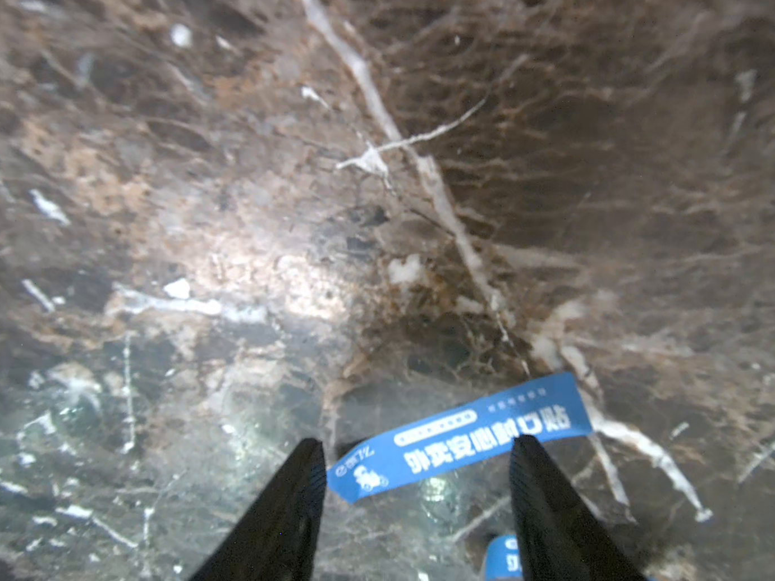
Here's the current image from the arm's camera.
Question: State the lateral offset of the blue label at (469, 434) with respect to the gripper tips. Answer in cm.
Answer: Close to 1.5 cm right.

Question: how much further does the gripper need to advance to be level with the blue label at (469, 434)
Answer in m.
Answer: It's 0.013 m.

